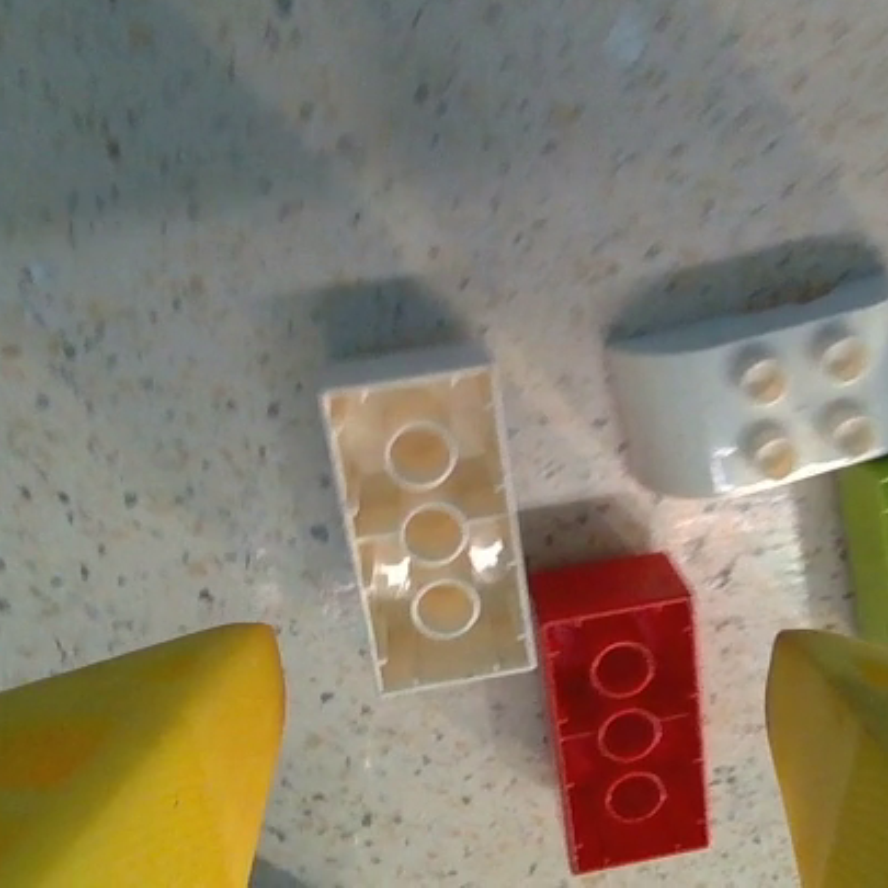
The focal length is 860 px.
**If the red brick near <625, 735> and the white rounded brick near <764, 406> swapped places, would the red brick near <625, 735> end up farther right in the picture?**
Yes.

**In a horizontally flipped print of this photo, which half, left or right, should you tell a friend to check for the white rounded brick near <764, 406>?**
Left.

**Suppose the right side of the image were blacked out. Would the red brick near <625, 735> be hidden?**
Yes.

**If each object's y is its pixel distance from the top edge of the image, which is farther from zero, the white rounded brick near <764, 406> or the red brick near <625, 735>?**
The red brick.

